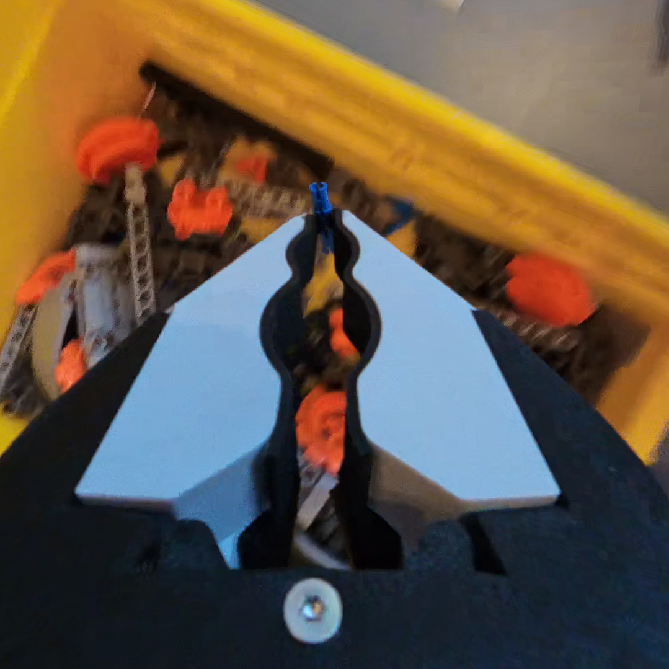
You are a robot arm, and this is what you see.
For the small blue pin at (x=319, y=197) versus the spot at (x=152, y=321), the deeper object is the small blue pin at (x=319, y=197).
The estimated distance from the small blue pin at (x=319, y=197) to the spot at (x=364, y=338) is 5.8 centimeters.
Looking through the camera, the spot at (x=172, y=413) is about 7.8 centimeters away.
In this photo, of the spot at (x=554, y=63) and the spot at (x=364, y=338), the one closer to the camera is the spot at (x=364, y=338).
